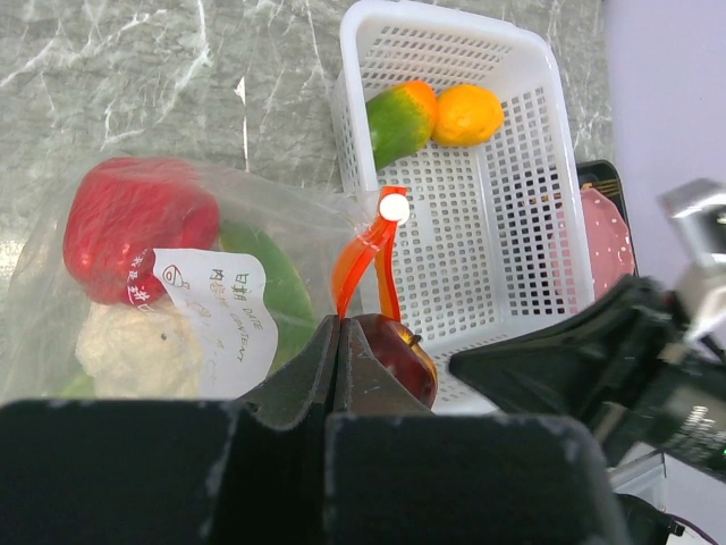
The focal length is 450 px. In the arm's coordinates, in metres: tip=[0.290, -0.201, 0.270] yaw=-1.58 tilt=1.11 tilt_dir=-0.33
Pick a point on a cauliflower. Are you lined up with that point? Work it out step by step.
Cauliflower: at (137, 354)
Spot straight below the gripper: (190, 329)
Error right in the image ≈ -0.044 m
Error up in the image ≈ -0.017 m
Image right, in the arm's axes = (cos(yaw), sin(yaw)) = (cos(-1.58), sin(-1.58)) = (-0.009, -1.000)
Image up, in the arm's axes = (-sin(yaw), cos(yaw)) = (1.000, -0.009)
Move = error right · image right + error up · image up = -0.044 · (-0.009, -1.000) + (-0.017) · (1.000, -0.009) = (-0.017, 0.044) m
Target = tip + move = (0.290, -0.201) + (-0.017, 0.044) = (0.273, -0.157) m
Length of the move = √((-0.017)² + 0.044²) = 0.047 m
Lined up (within 0.02 m)? 0.047 ≥ 0.02, so no
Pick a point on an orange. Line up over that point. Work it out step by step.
Orange: at (470, 110)
Spot straight below the gripper: (190, 329)
Error right in the image ≈ 0.247 m
Error up in the image ≈ 0.228 m
Image right, in the arm's axes = (cos(yaw), sin(yaw)) = (cos(-1.58), sin(-1.58)) = (-0.009, -1.000)
Image up, in the arm's axes = (-sin(yaw), cos(yaw)) = (1.000, -0.009)
Move = error right · image right + error up · image up = 0.247 · (-0.009, -1.000) + 0.228 · (1.000, -0.009) = (0.226, -0.249) m
Target = tip + move = (0.290, -0.201) + (0.226, -0.249) = (0.516, -0.450) m
Length of the move = √(0.226² + (-0.249)²) = 0.336 m
Lined up before the move (within 0.02 m)? 0.336 ≥ 0.02, so no
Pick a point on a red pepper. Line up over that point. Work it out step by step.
Red pepper: at (117, 227)
Spot straight below the gripper: (190, 329)
Error right in the image ≈ -0.063 m
Error up in the image ≈ 0.057 m
Image right, in the arm's axes = (cos(yaw), sin(yaw)) = (cos(-1.58), sin(-1.58)) = (-0.009, -1.000)
Image up, in the arm's axes = (-sin(yaw), cos(yaw)) = (1.000, -0.009)
Move = error right · image right + error up · image up = -0.063 · (-0.009, -1.000) + 0.057 · (1.000, -0.009) = (0.058, 0.062) m
Target = tip + move = (0.290, -0.201) + (0.058, 0.062) = (0.348, -0.139) m
Length of the move = √(0.058² + 0.062²) = 0.085 m
Lined up before the move (within 0.02 m)? 0.085 ≥ 0.02, so no
